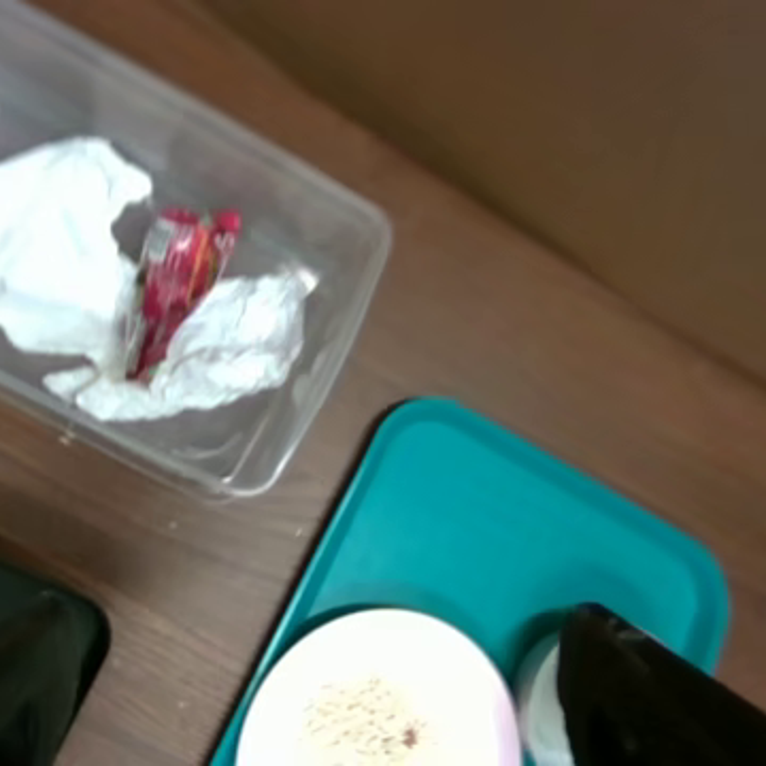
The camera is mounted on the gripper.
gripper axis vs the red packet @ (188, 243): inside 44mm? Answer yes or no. no
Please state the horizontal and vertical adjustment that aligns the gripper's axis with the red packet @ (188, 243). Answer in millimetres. left 88mm, down 44mm
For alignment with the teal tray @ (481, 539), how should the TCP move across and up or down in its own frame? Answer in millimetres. right 114mm, down 244mm
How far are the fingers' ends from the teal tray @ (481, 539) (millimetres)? roughly 421mm
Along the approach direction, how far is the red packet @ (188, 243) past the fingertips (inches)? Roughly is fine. roughly 15in
